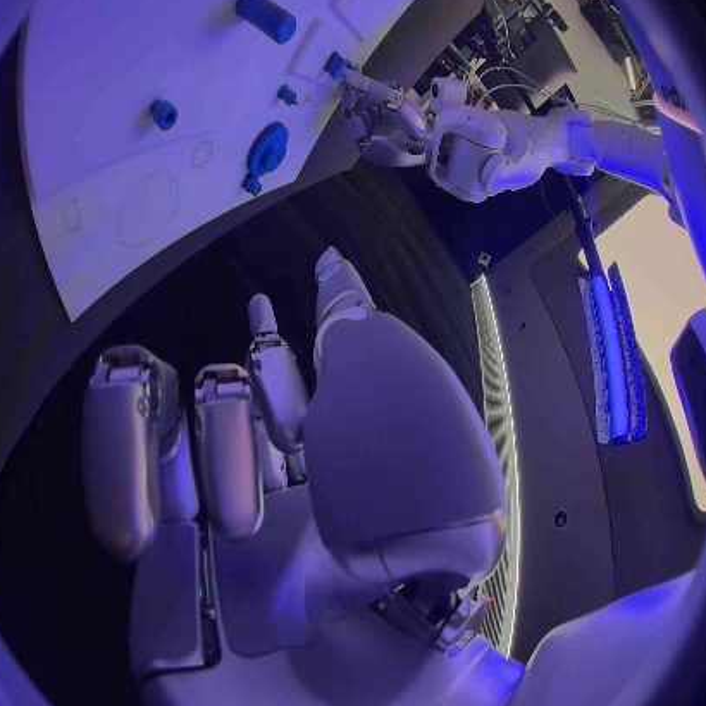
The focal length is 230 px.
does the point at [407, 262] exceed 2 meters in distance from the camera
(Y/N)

N

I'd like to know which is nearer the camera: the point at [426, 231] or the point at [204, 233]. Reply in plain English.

The nearer one is the point at [204, 233].

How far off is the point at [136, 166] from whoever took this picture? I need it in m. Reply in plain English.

Its depth is about 0.09 meters.

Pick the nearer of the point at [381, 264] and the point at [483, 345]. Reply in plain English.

The point at [381, 264] is the nearer one.

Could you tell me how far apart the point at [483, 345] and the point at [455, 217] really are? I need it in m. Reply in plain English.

1.28 meters

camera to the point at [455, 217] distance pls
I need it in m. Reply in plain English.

Its depth is about 2.47 meters.

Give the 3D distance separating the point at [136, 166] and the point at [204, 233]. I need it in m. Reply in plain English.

About 0.17 meters.

